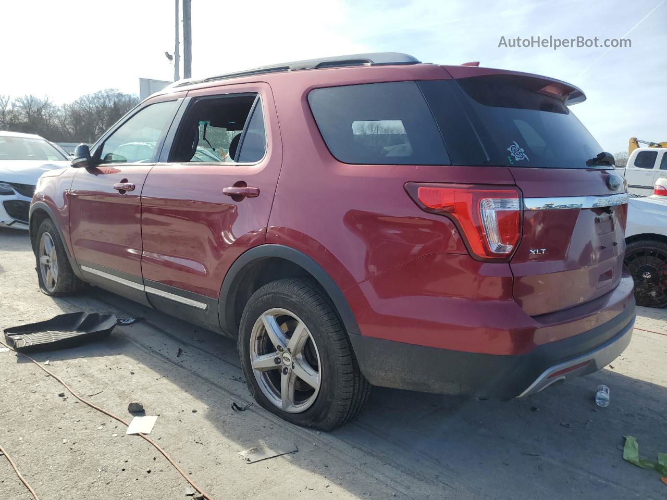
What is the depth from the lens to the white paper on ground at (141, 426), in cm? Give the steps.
Edges: (126, 434), (157, 416)
Real span across the view ≈ 19.1 cm
Span in pixels = √((157 - 126)² + (434 - 416)²) = 36 px
Focal length ≈ 520 px
Depth = focal length × real span / span in pixels = 520 × 19.1 / 36 = 275.9 cm
